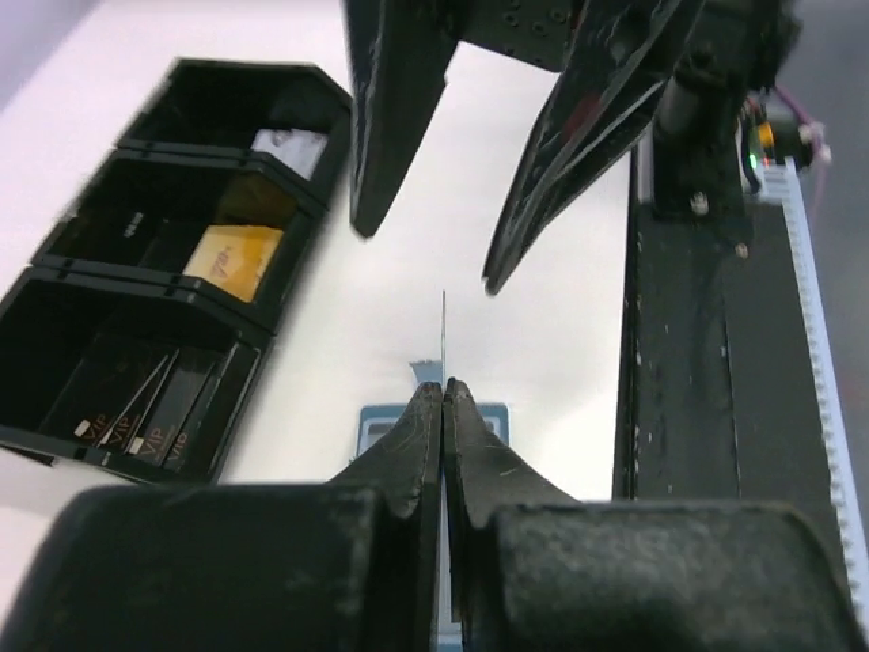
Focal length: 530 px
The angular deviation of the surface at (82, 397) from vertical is 83°.
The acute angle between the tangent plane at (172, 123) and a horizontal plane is 83°.
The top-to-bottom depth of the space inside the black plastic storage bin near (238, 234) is 66 millimetres.
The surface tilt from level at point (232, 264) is 1°.
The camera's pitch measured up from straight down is 32°.
